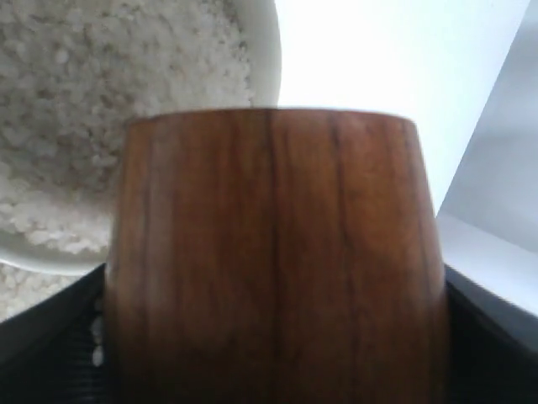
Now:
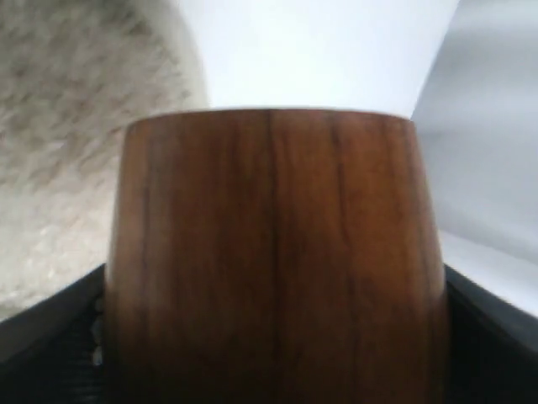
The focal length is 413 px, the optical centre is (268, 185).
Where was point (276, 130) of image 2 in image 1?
moved
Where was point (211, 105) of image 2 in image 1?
[287, 61]
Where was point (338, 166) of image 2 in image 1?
moved
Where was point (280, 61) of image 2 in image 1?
[364, 22]
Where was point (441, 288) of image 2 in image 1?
on the gripper
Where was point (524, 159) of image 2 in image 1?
out of view
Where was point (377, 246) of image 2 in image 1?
moved
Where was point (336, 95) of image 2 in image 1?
[417, 72]
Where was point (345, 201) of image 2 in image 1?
moved
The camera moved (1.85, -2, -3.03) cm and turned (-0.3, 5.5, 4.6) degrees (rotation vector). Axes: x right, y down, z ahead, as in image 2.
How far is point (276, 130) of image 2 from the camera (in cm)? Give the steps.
Match in image 1: it moved, so can't triangulate
Depth ≈ 7.4 cm
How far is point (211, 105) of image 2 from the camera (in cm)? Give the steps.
Match in image 1: (287, 61)
Lens distortion: small
Without the rotation = (287, 61) rotated by (0.3, -5.5, -4.6) degrees = (237, 59)
Shift in y = 59 - 105 = -46 px
Pixels from centre = 59 - 185 = -126 px
Depth = (focal length × move down - pixels from centre × move ahead) / shift = (413 × (-2) - (-126) × (-3.03)) / (-46) = (-826 - 381.78) / (-46) = -1207.78 / (-46) = 26.3 cm
